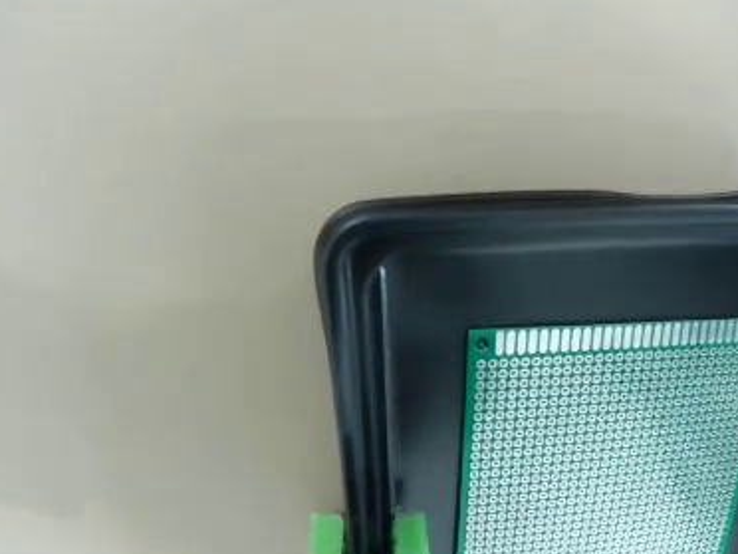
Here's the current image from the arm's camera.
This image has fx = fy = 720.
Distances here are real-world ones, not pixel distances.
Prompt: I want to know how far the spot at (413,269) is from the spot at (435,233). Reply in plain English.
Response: Straight line: 0.036 meters.

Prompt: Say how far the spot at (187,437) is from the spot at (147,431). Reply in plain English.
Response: About 0.009 meters, straight-line.

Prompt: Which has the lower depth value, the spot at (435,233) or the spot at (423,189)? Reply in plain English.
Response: The spot at (435,233), it seems.

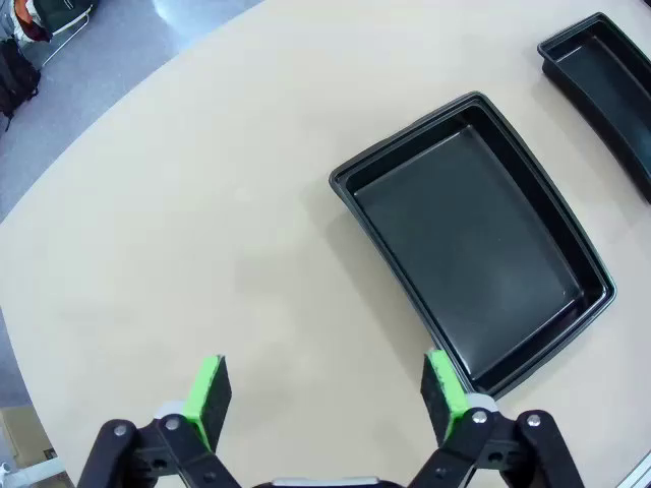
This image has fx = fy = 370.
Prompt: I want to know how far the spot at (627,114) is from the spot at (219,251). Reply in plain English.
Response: Straight line: 0.405 meters.

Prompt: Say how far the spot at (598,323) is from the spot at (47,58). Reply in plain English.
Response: About 2.535 meters, straight-line.

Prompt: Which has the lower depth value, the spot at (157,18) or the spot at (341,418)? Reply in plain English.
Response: The spot at (341,418), it seems.

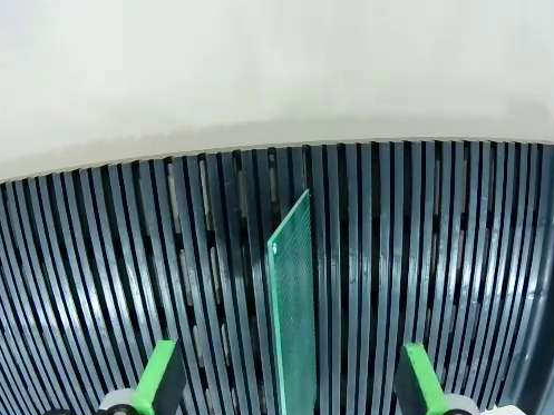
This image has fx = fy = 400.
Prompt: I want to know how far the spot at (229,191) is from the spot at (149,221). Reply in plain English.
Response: Straight line: 0.042 meters.

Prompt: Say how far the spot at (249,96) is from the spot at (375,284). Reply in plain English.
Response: About 0.115 meters, straight-line.

